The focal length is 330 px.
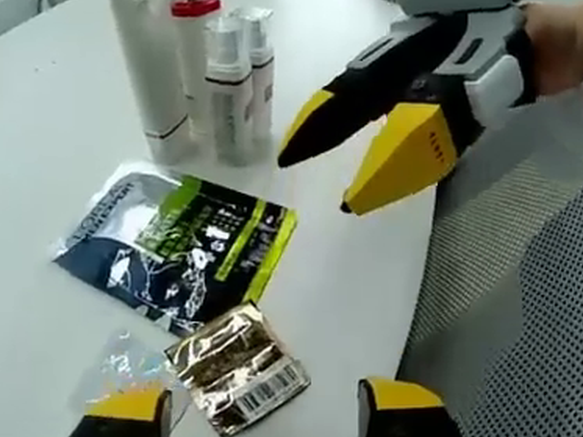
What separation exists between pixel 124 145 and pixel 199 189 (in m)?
0.105

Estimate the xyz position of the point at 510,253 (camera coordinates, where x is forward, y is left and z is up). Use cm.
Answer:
(19.7, -15.8, -2.2)

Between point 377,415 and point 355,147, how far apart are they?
261 millimetres

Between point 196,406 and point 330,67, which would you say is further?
point 330,67

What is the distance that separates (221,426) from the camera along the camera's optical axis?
0.499ft

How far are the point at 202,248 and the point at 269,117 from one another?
13.3cm

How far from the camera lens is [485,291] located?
20.1 cm

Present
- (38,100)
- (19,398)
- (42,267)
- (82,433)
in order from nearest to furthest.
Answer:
(82,433) → (19,398) → (42,267) → (38,100)

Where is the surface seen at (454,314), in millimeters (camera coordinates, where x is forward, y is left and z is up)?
(212, -120, -67)

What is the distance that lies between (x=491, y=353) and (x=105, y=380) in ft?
0.783

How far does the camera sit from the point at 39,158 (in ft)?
0.874

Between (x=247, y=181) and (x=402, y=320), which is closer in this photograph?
(x=402, y=320)

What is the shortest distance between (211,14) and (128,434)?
264 mm

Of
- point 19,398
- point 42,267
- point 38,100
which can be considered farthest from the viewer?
point 38,100

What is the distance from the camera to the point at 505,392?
0.454ft

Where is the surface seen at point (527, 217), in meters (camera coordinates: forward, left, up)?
(0.196, -0.174, 0.003)

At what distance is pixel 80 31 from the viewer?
1.674 ft

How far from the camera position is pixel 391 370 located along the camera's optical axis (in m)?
0.185

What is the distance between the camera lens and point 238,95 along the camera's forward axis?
0.727ft

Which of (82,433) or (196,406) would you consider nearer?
(82,433)

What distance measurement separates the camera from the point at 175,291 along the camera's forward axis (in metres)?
0.199

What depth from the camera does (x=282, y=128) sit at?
316 mm

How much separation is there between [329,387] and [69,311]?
0.580ft
